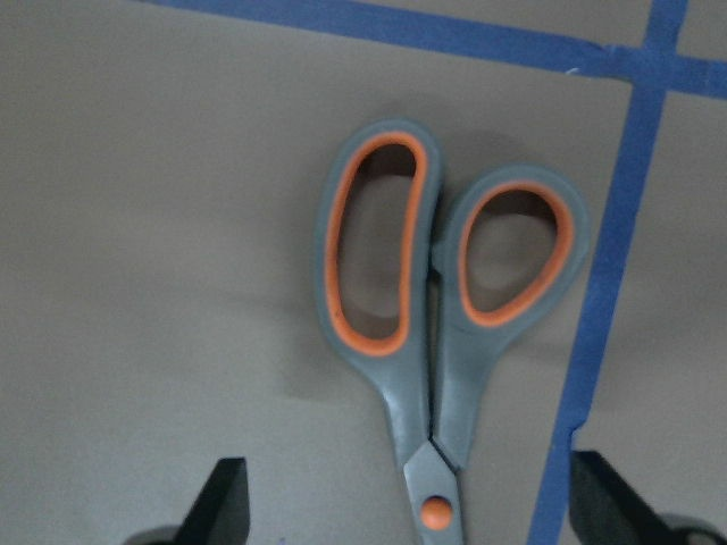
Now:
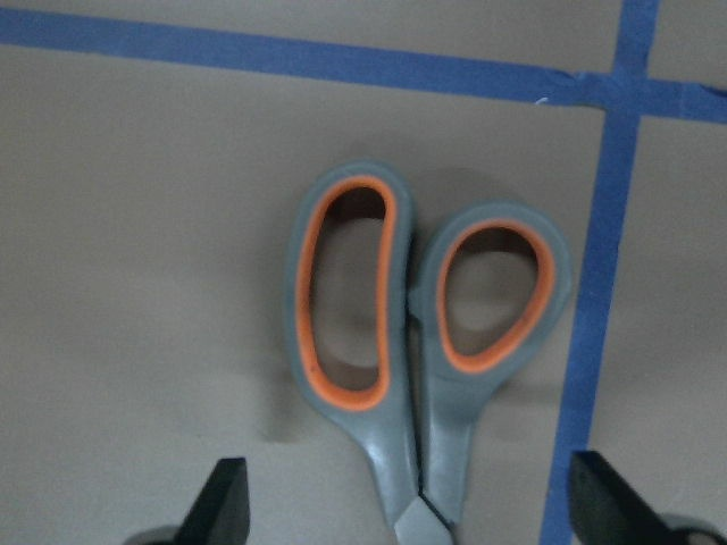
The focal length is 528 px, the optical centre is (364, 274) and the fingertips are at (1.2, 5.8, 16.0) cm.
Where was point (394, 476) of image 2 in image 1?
[406, 419]
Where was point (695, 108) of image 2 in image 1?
[722, 87]
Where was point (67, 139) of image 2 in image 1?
[114, 84]
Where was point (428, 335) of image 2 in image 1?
[448, 289]
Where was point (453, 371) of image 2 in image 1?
[470, 325]
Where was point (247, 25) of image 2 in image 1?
out of view
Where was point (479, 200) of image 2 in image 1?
[506, 162]
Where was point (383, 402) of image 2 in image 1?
[401, 349]
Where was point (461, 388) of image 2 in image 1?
[476, 341]
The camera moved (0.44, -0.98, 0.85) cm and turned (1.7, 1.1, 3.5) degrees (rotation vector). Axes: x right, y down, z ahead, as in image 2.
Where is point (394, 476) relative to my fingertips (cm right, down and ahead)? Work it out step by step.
Match in image 1: (406, 419)
Lens distortion: small
With the camera's turn undone = (406, 419) rotated by (-1.7, -1.1, -3.5) degrees = (405, 433)
Parallax in y = 433 - 476 = -43 px
Pixels from centre = 433 - 274 = 159 px
Depth = (focal length × move down - pixels from centre × move ahead) / parallax = (528 × (-0.98) - 159 × 0.85) / (-43) = (-517.44 - 135.15) / (-43) = -652.59 / (-43) = 15.2 cm
Right of the camera = (x - centre x) × depth / focal length = (394 - 364) × 15.2 / 528 = 0.9 cm
Down from the camera = (y - centre y) × depth / focal length = (476 - 274) × 15.2 / 528 = 5.8 cm
Offset = (right, down, depth) - fingertips = (0.9, 5.8, 15.2) - (1.2, 5.8, 16.0) = (-0.3, 0.0, -0.8) cm
Between the fingers? yes
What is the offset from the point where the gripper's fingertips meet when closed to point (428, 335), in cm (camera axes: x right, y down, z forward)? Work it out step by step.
Match in image 1: (448, 289)
Lens distortion: small
With the camera's turn undone = (448, 289) rotated by (-1.7, -1.1, -3.5) degrees = (439, 300)
Parallax in y = 300 - 335 = -35 px
Pixels from centre = 300 - 274 = 26 px
Depth = (focal length × move down - pixels from centre × move ahead) / parallax = (528 × (-0.98) - 26 × 0.85) / (-35) = (-517.44 - 22.1) / (-35) = -539.54 / (-35) = 15.4 cm
Right of the camera = (x - centre x) × depth / focal length = (428 - 364) × 15.4 / 528 = 1.9 cm
Down from the camera = (y - centre y) × depth / focal length = (335 - 274) × 15.4 / 528 = 1.8 cm
Offset = (right, down, depth) - fingertips = (1.9, 1.8, 15.4) - (1.2, 5.8, 16.0) = (0.7, -4.0, -0.6) cm
Between the fingers? no
